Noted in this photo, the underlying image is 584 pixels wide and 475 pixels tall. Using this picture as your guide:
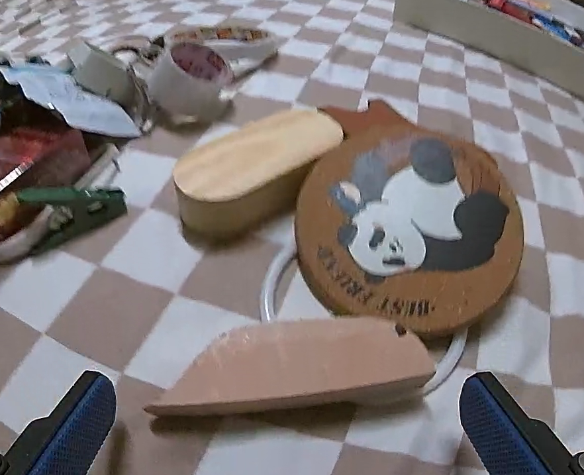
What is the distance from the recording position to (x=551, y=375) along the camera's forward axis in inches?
5.24

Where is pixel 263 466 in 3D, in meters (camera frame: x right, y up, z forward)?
(-0.009, -0.070, 0.111)

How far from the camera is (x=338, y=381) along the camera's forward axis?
11.6 cm

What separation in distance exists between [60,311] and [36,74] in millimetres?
158

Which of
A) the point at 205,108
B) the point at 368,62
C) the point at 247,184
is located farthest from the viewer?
the point at 368,62

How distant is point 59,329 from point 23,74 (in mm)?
167

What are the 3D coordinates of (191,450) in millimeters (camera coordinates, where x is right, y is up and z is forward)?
(-31, -66, 112)

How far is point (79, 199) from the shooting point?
16.4 centimetres

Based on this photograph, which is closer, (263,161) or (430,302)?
(430,302)

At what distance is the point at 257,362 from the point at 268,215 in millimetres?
77

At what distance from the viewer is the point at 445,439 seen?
11.8cm

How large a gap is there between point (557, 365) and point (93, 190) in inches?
8.56

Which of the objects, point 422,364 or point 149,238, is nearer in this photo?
point 422,364

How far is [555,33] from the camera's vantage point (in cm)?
42.6

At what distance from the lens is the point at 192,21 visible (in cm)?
36.0

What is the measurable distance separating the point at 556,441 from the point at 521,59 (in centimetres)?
39.2

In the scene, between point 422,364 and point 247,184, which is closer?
point 422,364

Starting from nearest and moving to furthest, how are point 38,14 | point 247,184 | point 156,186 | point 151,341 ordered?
point 151,341
point 247,184
point 156,186
point 38,14

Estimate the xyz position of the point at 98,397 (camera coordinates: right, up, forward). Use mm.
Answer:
(-52, -42, 94)

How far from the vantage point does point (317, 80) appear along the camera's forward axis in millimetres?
275

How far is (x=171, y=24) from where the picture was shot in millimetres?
354

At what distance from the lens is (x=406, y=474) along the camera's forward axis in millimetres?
110

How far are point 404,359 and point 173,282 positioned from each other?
0.303 feet
